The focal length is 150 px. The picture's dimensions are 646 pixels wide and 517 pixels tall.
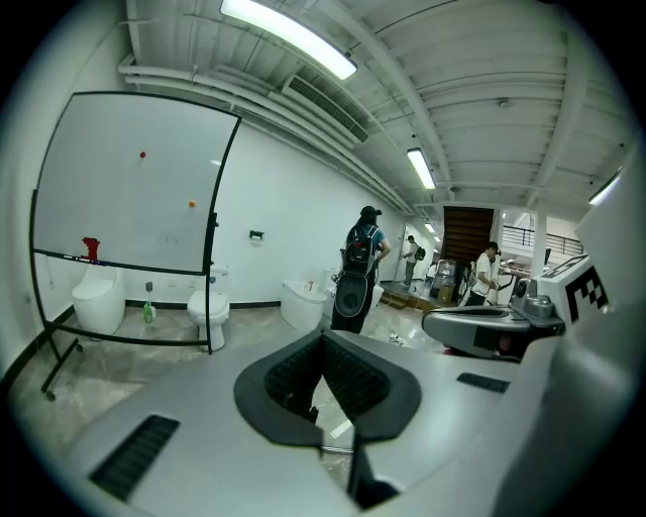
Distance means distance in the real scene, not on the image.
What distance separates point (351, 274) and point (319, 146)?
208.4 centimetres

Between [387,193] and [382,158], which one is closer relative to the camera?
[382,158]

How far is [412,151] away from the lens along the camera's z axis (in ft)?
5.463

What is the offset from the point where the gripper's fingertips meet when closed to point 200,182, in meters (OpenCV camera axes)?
(-0.617, -0.419, 0.492)

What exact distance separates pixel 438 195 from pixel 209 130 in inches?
175.71

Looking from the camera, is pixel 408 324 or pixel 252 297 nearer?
pixel 252 297

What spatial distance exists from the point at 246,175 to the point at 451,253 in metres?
5.795

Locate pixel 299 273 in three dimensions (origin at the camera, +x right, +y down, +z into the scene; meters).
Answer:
(-0.385, 0.299, 2.526)

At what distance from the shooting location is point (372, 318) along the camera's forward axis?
2.554 meters

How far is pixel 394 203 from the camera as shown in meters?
3.914

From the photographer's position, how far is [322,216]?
2.626m

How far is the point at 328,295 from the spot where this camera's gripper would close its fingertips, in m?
2.332

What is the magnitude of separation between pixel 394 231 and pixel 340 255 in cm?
238.7

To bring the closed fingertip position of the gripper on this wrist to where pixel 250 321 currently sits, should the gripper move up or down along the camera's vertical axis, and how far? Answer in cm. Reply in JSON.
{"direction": "down", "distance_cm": 78.6}

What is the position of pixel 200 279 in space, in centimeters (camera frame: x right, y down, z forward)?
(-122.2, 24.1, 128.8)

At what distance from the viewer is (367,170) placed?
246.9 cm

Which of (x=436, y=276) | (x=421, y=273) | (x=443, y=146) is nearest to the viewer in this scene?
(x=443, y=146)

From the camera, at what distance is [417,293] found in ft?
12.659

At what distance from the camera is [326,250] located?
2818mm

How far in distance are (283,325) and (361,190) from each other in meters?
3.031

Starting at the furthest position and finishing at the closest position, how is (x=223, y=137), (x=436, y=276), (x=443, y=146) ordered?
(x=436, y=276) > (x=443, y=146) > (x=223, y=137)

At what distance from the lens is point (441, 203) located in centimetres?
318.9

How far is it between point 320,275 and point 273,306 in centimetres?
101.7

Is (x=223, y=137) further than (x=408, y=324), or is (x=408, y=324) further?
(x=408, y=324)

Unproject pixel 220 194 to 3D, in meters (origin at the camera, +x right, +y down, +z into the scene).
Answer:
(-1.244, -0.747, 1.599)

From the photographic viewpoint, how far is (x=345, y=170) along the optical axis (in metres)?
2.704

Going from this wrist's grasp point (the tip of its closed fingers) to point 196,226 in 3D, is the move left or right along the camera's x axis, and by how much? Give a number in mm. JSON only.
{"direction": "left", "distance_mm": 638}
